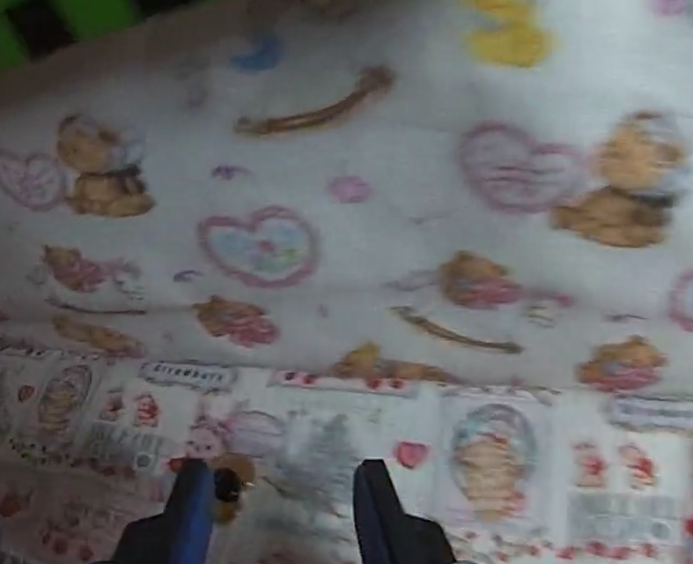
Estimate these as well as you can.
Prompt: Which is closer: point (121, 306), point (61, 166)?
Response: The nearer one is point (61, 166).

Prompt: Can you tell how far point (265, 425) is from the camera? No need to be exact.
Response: 180 mm from the camera.

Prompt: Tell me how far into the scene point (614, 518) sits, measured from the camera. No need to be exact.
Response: Somewhere near 136 mm.

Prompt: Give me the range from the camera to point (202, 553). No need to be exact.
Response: Point (202, 553) sits about 91 mm away.

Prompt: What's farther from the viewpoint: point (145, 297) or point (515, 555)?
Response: Point (145, 297) is further.

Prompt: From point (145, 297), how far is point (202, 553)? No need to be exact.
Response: Approximately 107 mm.

